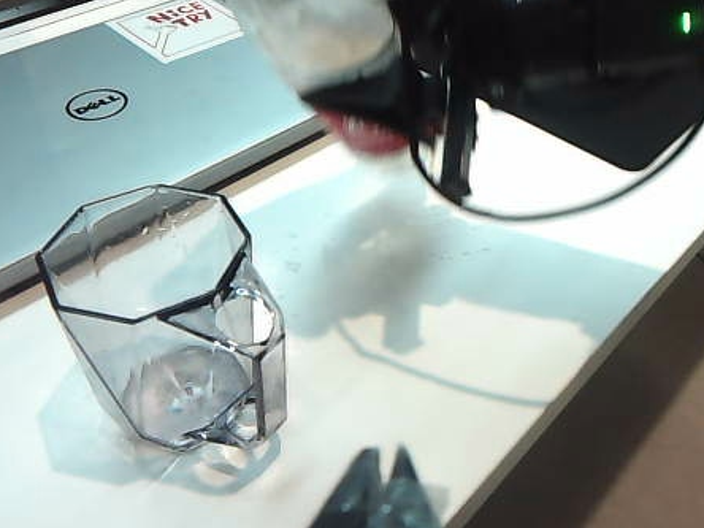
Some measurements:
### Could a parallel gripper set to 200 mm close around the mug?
Yes

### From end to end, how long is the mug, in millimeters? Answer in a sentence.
That's around 124 mm.

